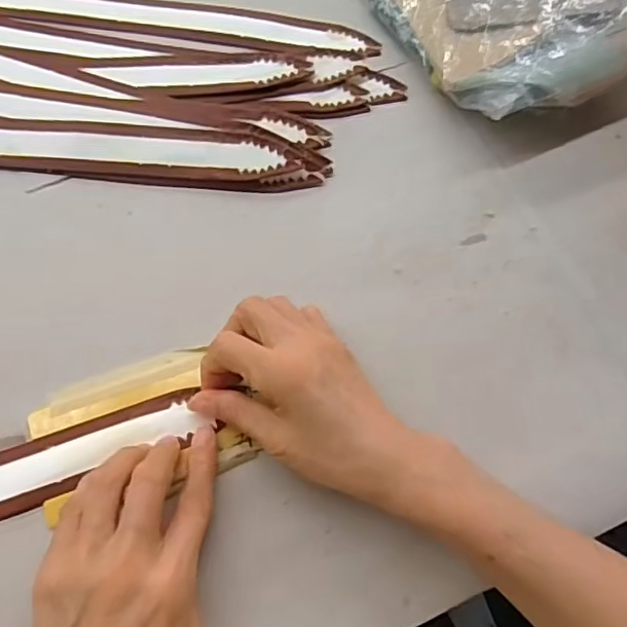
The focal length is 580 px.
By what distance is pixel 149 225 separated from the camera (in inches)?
15.59

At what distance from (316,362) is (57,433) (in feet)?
0.512

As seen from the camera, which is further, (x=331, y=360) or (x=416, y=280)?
(x=416, y=280)

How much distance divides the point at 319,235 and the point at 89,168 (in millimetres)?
168

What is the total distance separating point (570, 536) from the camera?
0.287 metres

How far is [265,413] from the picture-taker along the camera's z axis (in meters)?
0.312

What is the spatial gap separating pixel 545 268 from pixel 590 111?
15.6 centimetres

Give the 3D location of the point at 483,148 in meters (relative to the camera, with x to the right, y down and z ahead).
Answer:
(0.131, -0.128, 0.442)

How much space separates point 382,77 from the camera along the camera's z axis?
45.4cm

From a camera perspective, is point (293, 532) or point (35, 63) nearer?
point (293, 532)

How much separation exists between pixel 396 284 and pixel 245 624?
0.218 meters

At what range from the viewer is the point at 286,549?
31.6cm

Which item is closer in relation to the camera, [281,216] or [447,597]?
[447,597]

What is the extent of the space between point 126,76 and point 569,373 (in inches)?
14.98

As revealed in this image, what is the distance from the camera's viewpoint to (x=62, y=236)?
0.386 metres

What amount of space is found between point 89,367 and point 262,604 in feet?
0.554

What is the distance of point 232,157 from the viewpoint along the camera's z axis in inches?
15.87

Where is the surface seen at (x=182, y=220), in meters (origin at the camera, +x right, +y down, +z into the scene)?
(-0.090, -0.064, 0.398)

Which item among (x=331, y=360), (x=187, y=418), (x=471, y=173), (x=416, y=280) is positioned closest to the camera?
(x=331, y=360)

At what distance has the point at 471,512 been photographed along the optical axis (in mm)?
284

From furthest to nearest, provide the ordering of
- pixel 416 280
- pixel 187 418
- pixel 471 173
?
1. pixel 471 173
2. pixel 416 280
3. pixel 187 418

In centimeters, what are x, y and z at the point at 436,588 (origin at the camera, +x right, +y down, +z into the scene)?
(6.5, 14.5, 31.2)

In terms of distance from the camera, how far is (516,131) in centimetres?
45.0
